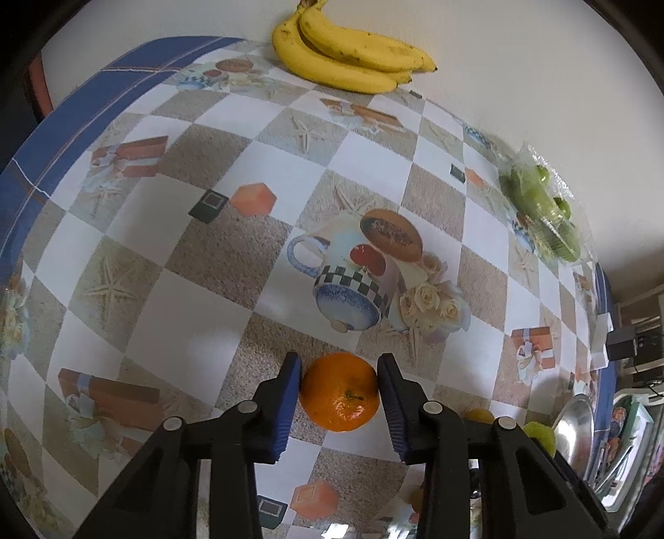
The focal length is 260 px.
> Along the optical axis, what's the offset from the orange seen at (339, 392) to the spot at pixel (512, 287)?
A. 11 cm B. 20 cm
A
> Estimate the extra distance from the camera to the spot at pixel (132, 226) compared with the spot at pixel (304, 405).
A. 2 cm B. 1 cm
A
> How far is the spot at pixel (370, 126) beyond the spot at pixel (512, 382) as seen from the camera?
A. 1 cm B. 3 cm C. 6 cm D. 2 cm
B
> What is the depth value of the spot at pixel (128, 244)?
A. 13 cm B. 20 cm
A
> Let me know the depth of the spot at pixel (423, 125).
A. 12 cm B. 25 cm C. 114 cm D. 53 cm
B
